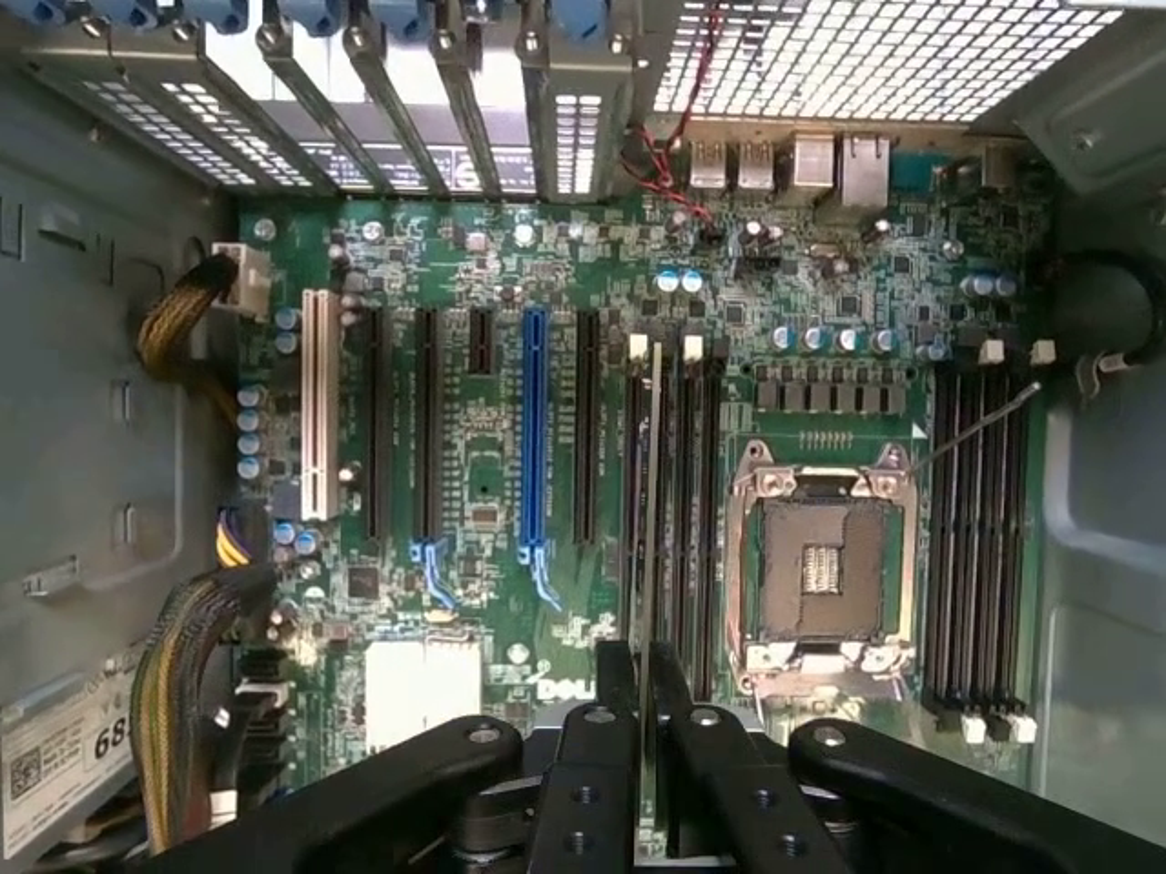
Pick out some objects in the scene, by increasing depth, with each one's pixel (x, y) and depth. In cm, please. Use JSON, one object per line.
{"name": "multicolored cable bundle", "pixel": [173, 767], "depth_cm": 20.3}
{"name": "multicolored cable bundle", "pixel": [230, 548], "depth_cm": 24.6}
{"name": "white expansion slot", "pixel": [321, 308], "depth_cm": 26.4}
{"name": "black memory slot", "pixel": [427, 365], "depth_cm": 27.1}
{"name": "black memory slot", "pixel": [587, 323], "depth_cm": 27.2}
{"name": "red wire", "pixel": [662, 181], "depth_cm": 27.2}
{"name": "black expansion slot", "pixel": [481, 346], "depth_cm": 27.2}
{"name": "blue expansion slot", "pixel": [536, 341], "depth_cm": 27.3}
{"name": "black memory slot", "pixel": [378, 492], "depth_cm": 27.5}
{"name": "black memory slot", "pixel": [685, 436], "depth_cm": 28.2}
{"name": "black memory slot", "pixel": [634, 414], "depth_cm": 28.3}
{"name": "black memory slot", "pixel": [1015, 426], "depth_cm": 28.3}
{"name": "black memory slot", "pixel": [968, 465], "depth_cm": 28.4}
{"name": "green motherboard", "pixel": [562, 430], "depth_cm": 28.4}
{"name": "black memory slot", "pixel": [665, 556], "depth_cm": 28.5}
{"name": "black memory slot", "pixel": [993, 492], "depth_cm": 28.6}
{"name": "black memory slot", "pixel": [704, 610], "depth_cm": 28.6}
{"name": "black memory slot", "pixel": [940, 610], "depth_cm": 28.8}
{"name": "black expansion slot", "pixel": [971, 630], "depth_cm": 29.1}

